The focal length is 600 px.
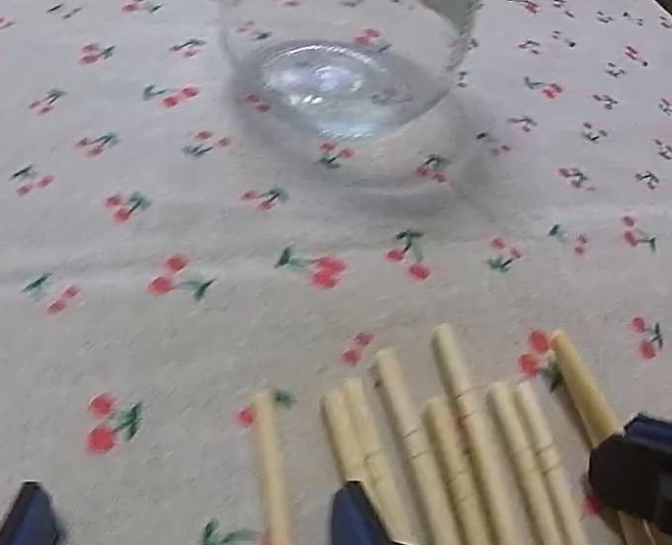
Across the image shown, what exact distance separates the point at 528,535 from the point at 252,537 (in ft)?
0.216

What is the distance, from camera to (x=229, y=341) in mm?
144

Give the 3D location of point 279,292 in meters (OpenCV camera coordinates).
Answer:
(-0.015, 0.005, 0.156)

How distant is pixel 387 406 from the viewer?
14.2 cm

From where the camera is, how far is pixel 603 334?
6.66 inches

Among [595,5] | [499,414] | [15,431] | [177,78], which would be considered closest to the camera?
[15,431]

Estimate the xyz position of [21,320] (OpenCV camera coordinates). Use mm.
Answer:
(-78, 11, 135)

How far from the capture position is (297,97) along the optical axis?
0.187m

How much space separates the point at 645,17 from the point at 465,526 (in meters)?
0.350

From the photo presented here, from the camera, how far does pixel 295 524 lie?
0.120 m

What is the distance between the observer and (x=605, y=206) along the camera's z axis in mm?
205

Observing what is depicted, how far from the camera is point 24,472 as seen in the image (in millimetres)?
113

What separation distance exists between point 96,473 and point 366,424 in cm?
6.2

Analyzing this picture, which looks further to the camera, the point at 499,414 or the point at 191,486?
the point at 499,414

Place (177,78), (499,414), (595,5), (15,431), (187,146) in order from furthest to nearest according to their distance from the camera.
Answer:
(595,5), (177,78), (187,146), (499,414), (15,431)

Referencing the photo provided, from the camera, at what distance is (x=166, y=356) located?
0.138 meters

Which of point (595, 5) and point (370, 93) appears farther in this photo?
point (595, 5)

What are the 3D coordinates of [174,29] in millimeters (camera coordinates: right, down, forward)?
(-60, -100, 226)

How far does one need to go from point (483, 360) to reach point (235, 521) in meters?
0.076

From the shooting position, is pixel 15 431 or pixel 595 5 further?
pixel 595 5

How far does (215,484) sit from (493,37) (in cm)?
23.4

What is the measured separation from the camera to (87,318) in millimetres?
140

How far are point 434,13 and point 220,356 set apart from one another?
0.114 metres
